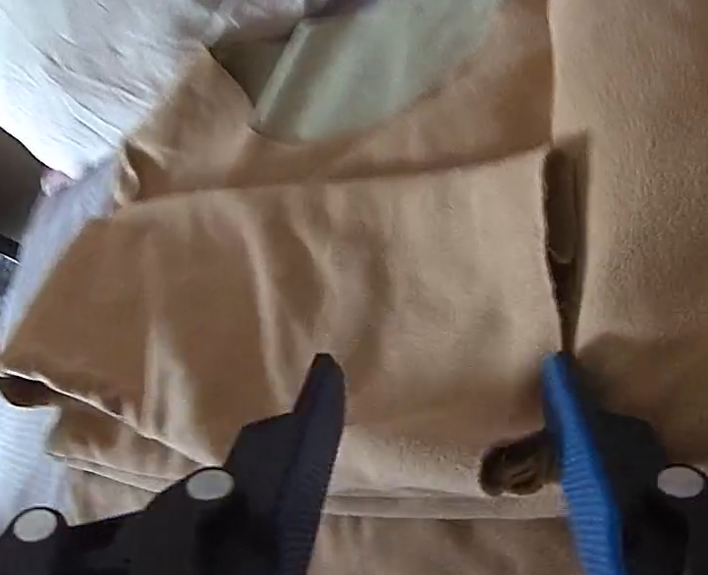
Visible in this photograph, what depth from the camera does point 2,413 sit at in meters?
0.495

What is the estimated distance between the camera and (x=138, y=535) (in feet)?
0.238

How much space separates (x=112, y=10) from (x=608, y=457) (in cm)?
31.2

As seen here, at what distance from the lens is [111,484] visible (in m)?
0.271

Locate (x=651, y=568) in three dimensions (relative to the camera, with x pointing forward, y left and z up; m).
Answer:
(0.063, -0.035, -0.036)

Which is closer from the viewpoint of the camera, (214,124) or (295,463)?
(295,463)

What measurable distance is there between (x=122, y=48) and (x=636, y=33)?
284 mm

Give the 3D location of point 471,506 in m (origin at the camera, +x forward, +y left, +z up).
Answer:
(0.140, -0.028, -0.055)

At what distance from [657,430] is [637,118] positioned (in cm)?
6.2

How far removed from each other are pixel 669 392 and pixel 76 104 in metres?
0.382

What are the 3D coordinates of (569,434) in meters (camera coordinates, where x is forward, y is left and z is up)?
(0.093, -0.035, -0.025)

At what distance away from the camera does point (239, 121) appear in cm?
30.6

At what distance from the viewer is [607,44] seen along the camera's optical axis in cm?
11.9

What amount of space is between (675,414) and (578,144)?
0.061 metres

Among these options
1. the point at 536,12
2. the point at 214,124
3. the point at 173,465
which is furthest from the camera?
the point at 214,124

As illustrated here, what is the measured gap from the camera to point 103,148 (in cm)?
42.9

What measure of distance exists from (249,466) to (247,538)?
1.4cm

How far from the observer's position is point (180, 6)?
273mm

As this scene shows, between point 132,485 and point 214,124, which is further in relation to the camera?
point 214,124

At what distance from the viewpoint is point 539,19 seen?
179 millimetres

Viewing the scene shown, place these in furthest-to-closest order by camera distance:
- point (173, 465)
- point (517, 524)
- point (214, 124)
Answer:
point (214, 124) > point (173, 465) > point (517, 524)

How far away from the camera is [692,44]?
0.103m

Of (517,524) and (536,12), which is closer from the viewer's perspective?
(517,524)
